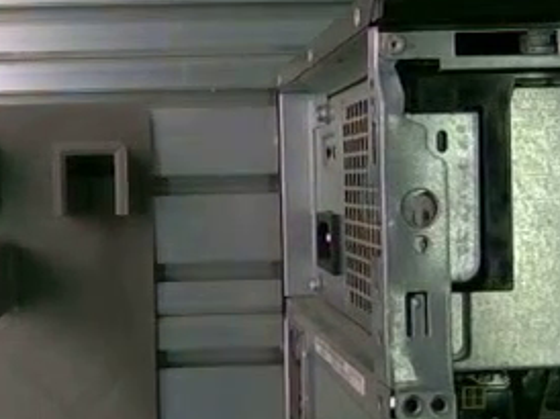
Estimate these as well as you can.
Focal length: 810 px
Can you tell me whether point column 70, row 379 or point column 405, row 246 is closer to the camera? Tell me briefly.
Point column 405, row 246 is nearer the lens.
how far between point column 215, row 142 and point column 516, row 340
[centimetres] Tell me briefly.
Close to 18.3 centimetres.
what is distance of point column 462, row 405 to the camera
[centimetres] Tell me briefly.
36.8 centimetres.
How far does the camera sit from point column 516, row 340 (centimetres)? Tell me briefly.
That's 22.8 centimetres.
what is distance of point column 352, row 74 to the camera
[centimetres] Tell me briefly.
Around 28.5 centimetres.
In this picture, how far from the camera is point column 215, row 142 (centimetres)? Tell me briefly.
Close to 37.1 centimetres.
